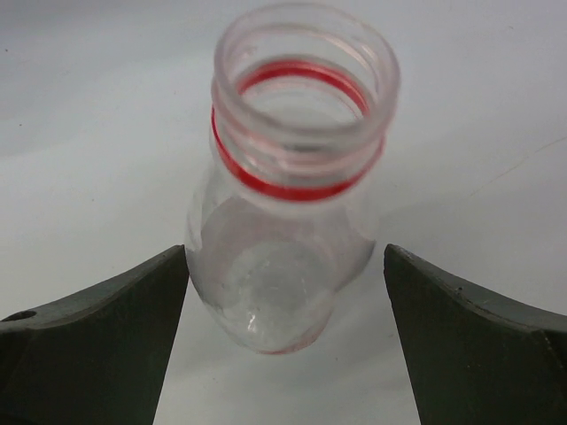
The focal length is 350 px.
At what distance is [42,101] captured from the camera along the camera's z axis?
0.283 metres

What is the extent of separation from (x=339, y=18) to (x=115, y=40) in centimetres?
21.6

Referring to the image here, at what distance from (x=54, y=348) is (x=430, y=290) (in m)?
0.094

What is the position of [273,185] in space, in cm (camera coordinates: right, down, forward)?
(-1.0, -2.2, 25.5)

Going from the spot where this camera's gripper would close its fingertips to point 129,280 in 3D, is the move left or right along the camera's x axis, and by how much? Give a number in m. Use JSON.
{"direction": "left", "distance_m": 0.046}

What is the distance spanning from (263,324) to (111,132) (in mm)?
191

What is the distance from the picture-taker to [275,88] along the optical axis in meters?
0.298

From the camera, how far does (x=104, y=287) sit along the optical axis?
97mm

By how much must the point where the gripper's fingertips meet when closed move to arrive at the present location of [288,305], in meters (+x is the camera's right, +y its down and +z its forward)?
(0.002, 0.038, 0.058)

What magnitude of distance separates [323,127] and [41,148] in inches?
8.56

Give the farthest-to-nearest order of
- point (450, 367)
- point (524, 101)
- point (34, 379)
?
point (524, 101) > point (450, 367) > point (34, 379)

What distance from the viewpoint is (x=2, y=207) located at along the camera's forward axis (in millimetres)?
237

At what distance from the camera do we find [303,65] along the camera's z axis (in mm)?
311

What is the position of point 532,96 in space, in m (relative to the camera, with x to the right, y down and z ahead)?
(0.213, -0.103, 0.298)

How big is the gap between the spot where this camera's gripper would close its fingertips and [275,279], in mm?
70

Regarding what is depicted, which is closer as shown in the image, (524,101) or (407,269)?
(407,269)

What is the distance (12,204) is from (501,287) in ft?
1.085

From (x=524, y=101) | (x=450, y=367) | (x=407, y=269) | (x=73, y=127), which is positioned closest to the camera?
(x=450, y=367)

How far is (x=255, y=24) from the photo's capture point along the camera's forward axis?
334mm

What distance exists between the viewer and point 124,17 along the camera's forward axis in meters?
0.335

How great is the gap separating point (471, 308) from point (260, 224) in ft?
0.550

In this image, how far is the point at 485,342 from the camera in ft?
0.240

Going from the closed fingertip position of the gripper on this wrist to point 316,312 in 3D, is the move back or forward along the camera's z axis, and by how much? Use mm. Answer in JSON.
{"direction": "forward", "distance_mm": 57}

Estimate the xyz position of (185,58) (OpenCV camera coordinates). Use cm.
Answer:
(-9.2, -14.0, 30.9)

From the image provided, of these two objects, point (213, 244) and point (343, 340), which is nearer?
point (343, 340)

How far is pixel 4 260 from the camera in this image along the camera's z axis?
0.219 metres

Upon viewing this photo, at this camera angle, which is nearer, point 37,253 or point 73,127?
point 37,253
